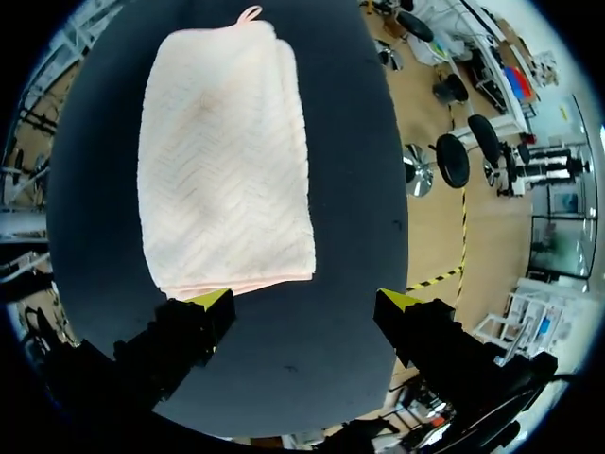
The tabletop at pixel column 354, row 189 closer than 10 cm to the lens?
Nope
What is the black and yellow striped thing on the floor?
It is striped marking tape.
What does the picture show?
A pale folded cloth lies on a dark table between two black gripper fingers with yellow tips, with a cluttered workspace and stools in the background.
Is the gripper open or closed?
The gripper is open.
